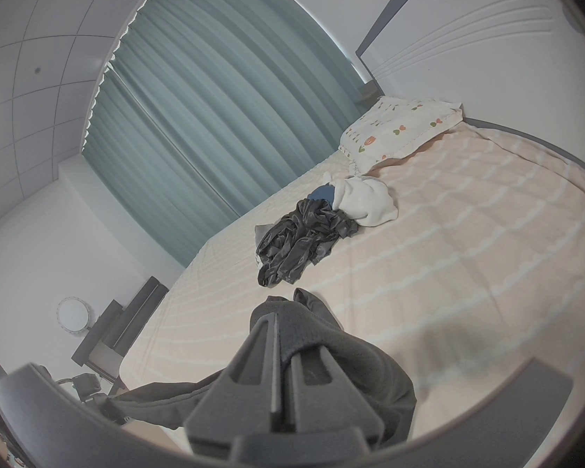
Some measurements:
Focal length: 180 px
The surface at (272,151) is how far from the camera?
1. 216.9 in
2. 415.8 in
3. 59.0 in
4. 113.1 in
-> 3
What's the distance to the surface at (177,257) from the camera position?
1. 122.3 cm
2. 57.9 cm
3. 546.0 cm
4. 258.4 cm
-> 4
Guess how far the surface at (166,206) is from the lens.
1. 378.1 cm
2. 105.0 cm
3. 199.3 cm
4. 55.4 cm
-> 3
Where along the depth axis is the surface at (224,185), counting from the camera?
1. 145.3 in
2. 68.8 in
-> 2
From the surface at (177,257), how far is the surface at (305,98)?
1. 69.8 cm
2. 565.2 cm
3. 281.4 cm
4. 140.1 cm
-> 3
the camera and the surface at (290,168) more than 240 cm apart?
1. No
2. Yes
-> 1
